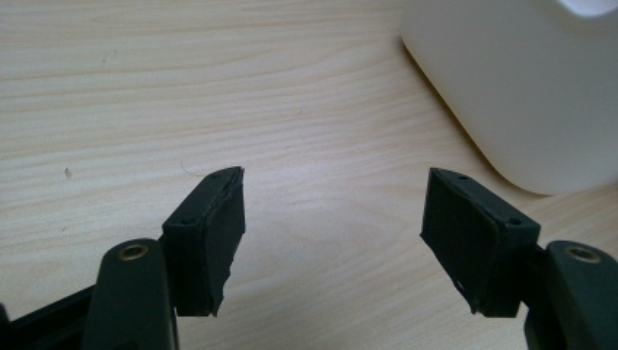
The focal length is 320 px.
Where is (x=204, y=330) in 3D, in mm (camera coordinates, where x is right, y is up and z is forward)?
(-41, -61, 125)

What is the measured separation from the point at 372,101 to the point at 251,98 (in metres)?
0.077

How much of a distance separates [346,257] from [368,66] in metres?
0.139

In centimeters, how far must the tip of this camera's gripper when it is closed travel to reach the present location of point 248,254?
5.5

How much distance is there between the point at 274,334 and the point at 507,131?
0.498 feet

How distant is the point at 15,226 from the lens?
0.133m

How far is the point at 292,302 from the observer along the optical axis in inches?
5.32

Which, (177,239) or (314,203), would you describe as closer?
(177,239)

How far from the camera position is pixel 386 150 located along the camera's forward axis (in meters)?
0.186

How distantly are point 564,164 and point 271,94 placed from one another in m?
0.160

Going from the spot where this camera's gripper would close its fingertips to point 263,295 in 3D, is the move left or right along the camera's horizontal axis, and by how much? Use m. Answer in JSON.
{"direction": "left", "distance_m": 0.029}

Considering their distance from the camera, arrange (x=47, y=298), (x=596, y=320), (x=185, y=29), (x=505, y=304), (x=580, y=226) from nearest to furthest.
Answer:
(x=596, y=320), (x=505, y=304), (x=47, y=298), (x=580, y=226), (x=185, y=29)

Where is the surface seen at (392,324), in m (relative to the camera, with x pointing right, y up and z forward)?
(0.036, -0.065, 0.137)

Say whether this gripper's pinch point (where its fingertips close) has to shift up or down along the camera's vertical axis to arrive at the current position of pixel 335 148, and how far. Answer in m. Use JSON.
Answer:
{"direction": "up", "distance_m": 0.023}

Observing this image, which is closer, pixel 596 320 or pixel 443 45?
pixel 596 320

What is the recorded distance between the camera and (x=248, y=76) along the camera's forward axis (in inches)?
7.86

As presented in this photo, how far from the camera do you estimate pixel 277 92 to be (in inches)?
7.73

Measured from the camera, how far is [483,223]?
76 mm

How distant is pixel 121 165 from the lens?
155mm

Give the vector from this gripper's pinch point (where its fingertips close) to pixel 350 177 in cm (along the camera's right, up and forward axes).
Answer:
(1.3, 0.6, 5.9)

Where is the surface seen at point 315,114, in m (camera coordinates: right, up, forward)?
(0.004, 0.037, 0.192)

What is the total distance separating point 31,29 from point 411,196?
0.247m

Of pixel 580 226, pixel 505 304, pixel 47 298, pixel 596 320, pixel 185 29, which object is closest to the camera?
pixel 596 320

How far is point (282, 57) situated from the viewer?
0.214 meters

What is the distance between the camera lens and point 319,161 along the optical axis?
175mm

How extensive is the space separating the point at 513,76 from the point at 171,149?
0.576 ft

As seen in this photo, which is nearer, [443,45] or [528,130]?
[528,130]
